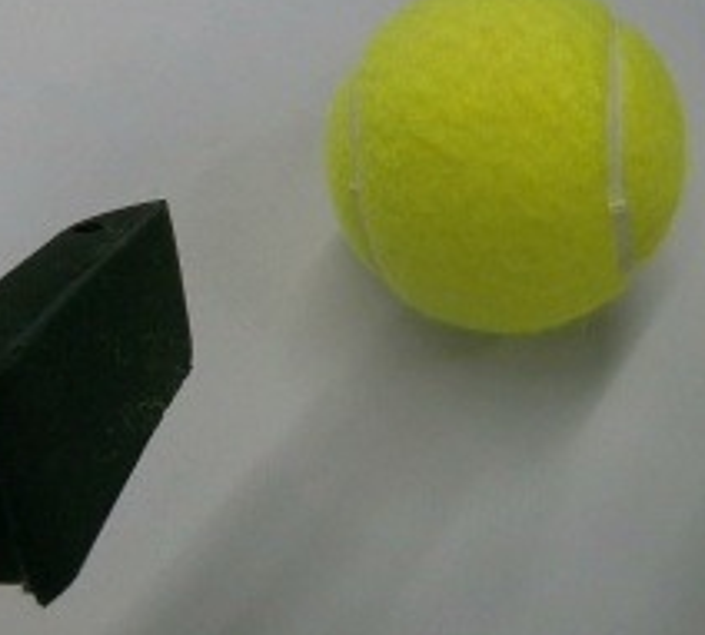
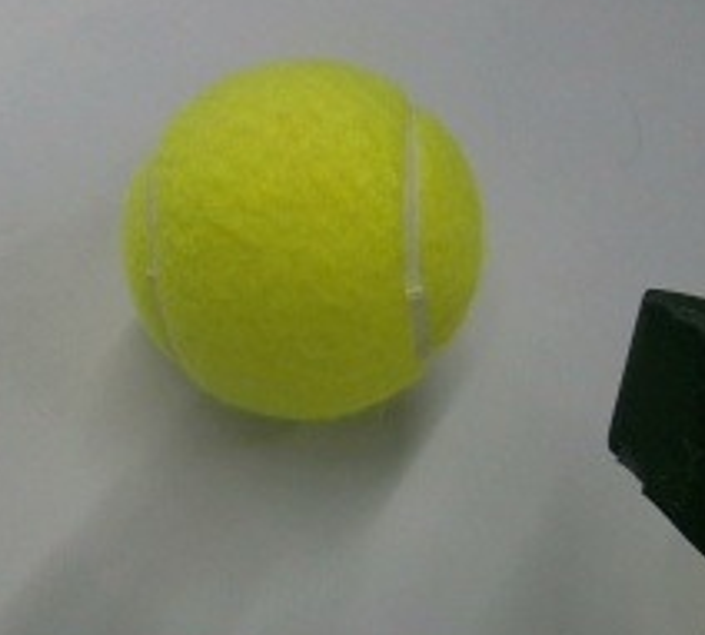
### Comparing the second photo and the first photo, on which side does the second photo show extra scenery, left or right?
right

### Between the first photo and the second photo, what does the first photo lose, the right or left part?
right

